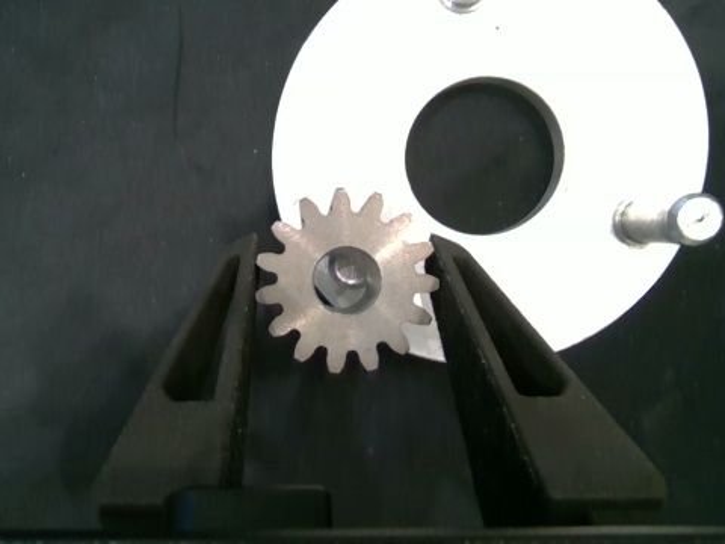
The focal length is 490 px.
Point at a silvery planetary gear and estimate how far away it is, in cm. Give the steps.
Location: (346, 283)
Endpoints: (347, 197), (347, 352)
Span in pixels = 352 - 197 = 155 px
Real span ~ 3.4 cm
Depth = focal length * real span / span in pixels = 490 * 3.4 / 155 = 10.7 cm
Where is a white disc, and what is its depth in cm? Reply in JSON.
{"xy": [624, 91], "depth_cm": 15.5}
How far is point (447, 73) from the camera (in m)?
0.159
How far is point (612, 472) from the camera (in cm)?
6.4
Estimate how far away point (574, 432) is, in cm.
6.9
